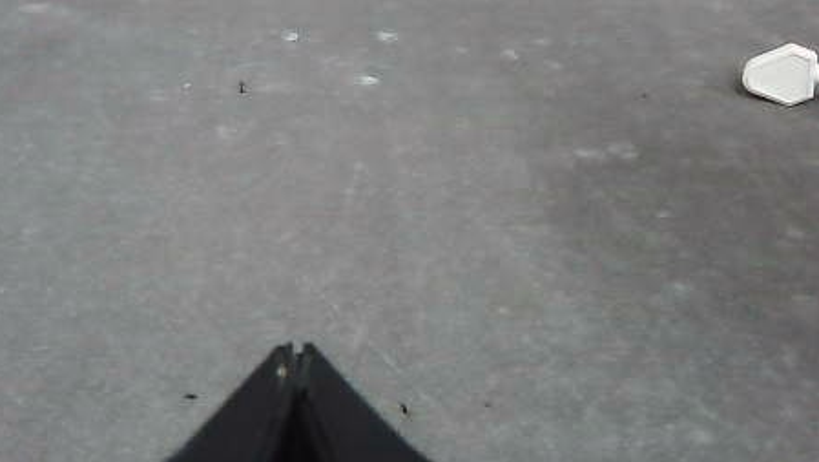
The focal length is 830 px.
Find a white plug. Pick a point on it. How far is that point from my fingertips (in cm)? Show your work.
Where the fingertips would meet: at (294, 371), depth ≈ 13.3 cm
White plug: at (787, 72), depth ≈ 46.3 cm
Forward = object depth - fingertip depth = 46.3 - 13.3 = 33.0 cm
Right of the fingertips ≈ 27.3 cm
Down from the fingertips ≈ -10.0 cm
Distance = sqrt(forward^2 + right^2 + down^2) = sqrt(33.0^2 + 27.3^2 + (-10.0)^2) = 44.0 cm
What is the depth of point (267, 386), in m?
0.113
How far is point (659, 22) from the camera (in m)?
0.568
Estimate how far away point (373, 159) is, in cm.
41.0
